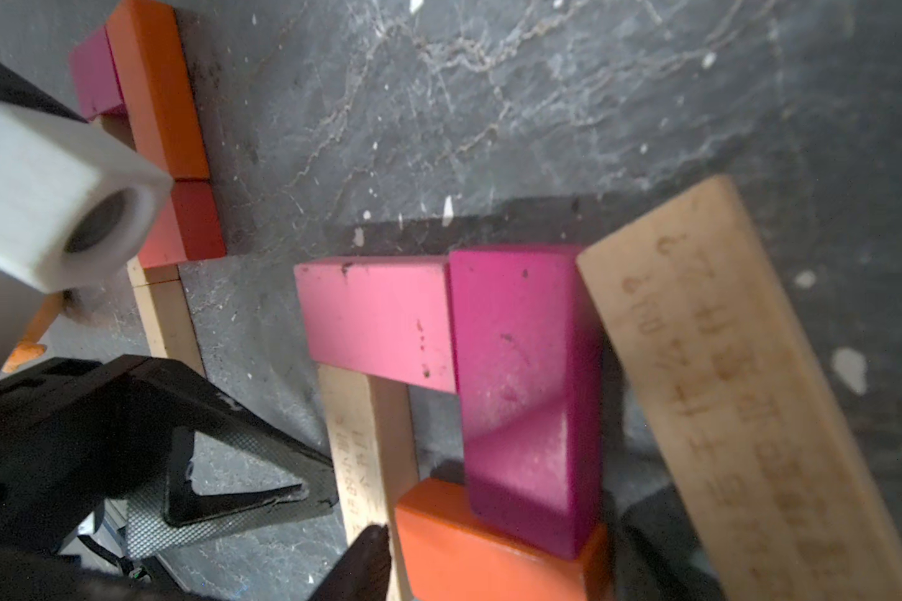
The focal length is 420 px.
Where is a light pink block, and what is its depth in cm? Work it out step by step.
Pixel: (373, 301)
Edge pixels: (374, 257), (375, 375)
Size in pixels = sqrt((375 - 374)^2 + (375 - 257)^2) = 118 px
Real size: about 3.0 cm
Distance = focal length * real size / size in pixels = 420 * 3.0 / 118 = 10.7 cm
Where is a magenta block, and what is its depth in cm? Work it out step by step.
Pixel: (526, 321)
Edge pixels: (521, 246), (543, 549)
Size in pixels = sqrt((543 - 521)^2 + (549 - 246)^2) = 304 px
Real size: about 6.1 cm
Distance = focal length * real size / size in pixels = 420 * 6.1 / 304 = 8.4 cm
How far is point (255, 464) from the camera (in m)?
0.213
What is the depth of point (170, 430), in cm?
14.5
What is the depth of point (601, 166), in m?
0.081
